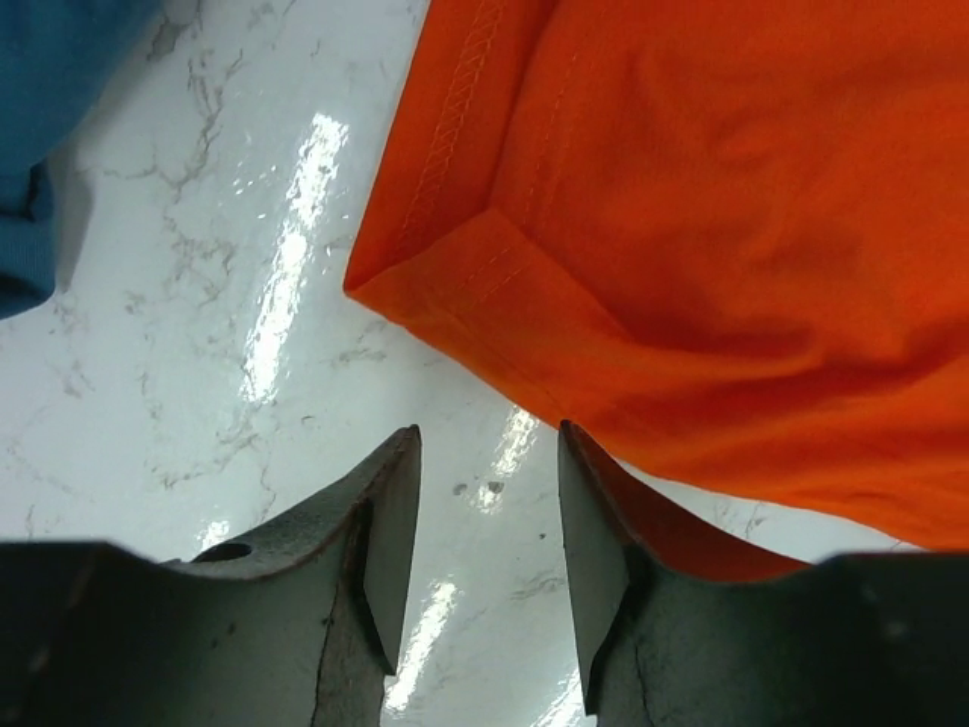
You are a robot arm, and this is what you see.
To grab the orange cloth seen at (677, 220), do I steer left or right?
right
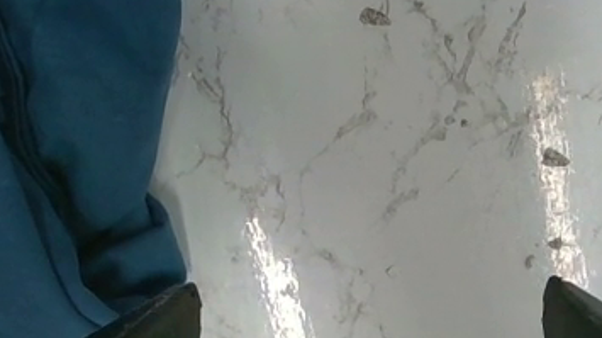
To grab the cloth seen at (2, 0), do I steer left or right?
left
